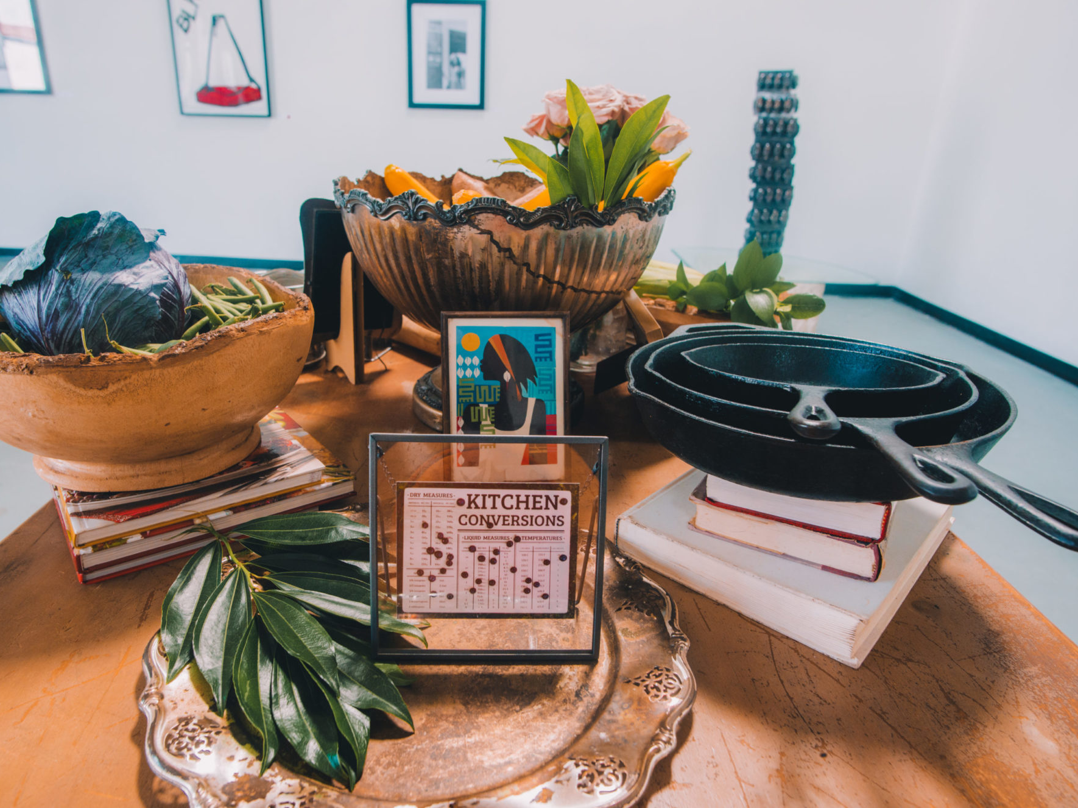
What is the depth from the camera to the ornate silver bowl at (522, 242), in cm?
61.2
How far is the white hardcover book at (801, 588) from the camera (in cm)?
46.4
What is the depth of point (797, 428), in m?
0.41
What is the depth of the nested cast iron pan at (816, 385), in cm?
49.8
